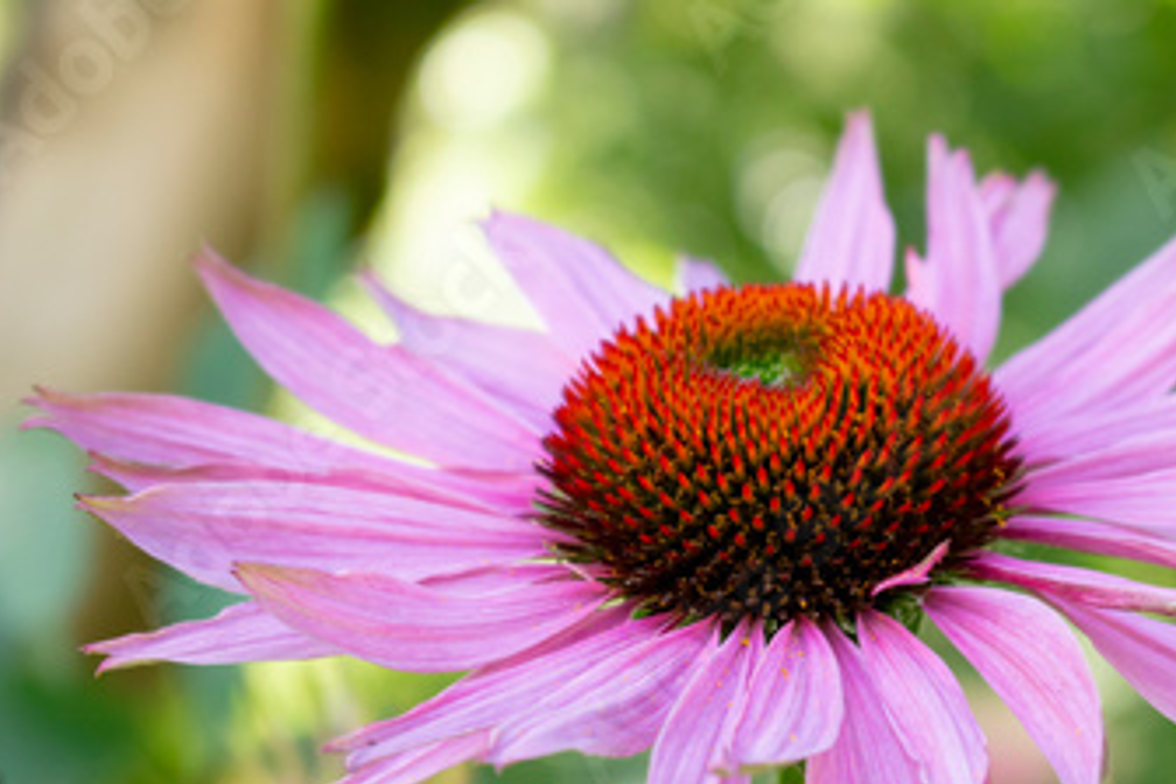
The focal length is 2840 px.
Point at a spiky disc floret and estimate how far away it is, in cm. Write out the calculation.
Location: (775, 453)
Opposite edges: (547, 477), (1006, 428)
Apparent span = √((1006 − 547)² + (477 − 428)²) = 462 px
Real span ≈ 3.4 cm
Distance = focal length × real span / apparent span = 2840 × 3.4 / 462 = 20.9 cm
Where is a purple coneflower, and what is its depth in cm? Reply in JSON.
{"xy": [789, 516], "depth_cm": 20.4}
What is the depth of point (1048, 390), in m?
0.219
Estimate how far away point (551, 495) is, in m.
0.214
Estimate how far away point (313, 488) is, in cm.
20.0
